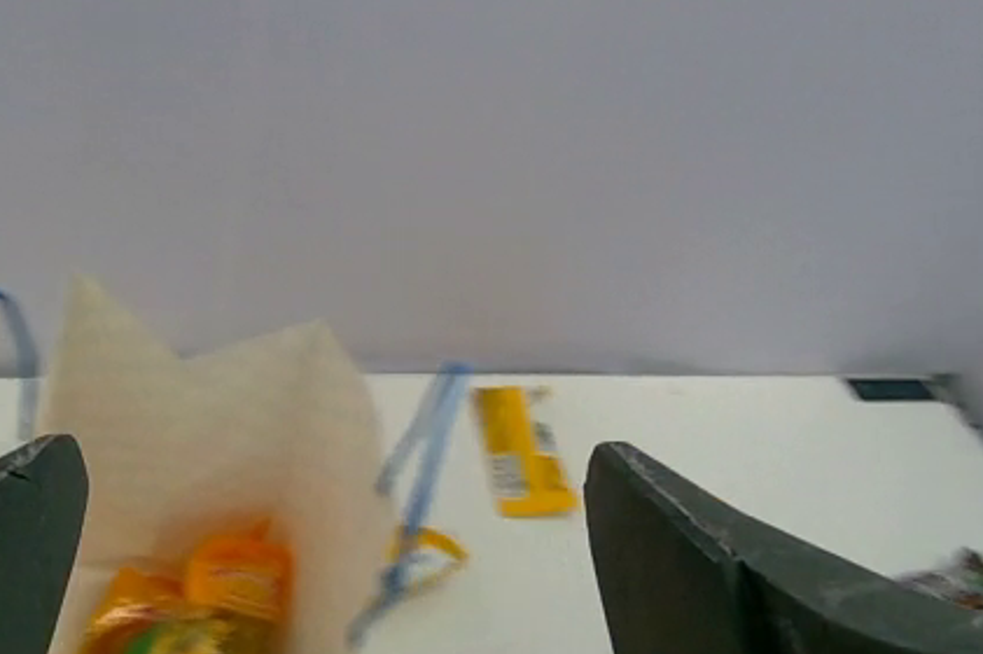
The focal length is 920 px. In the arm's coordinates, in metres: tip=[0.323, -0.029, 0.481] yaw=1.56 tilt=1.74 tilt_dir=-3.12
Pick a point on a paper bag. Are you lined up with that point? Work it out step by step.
Paper bag: pixel (258, 428)
Going straight down, the gripper lands: below the picture
Offset right in the picture ≈ -0.002 m
Offset up in the picture ≈ 0.235 m
Picture right, in the arm's axes = (cos(yaw), sin(yaw)) = (cos(1.56), sin(1.56)) = (0.011, 1.000)
Picture up, in the arm's axes = (-sin(yaw), cos(yaw)) = (-1.000, 0.011)
Move = offset right · picture right + offset up · picture up = -0.002 · (0.011, 1.000) + 0.235 · (-1.000, 0.011) = (-0.235, 0.001) m
Target = tip + move = (0.323, -0.029) + (-0.235, 0.001) = (0.088, -0.028) m
Distance to move = √((-0.235)² + 0.001²) = 0.235 m
Lined up (within 0.02 m)? 0.235 ≥ 0.02, so no
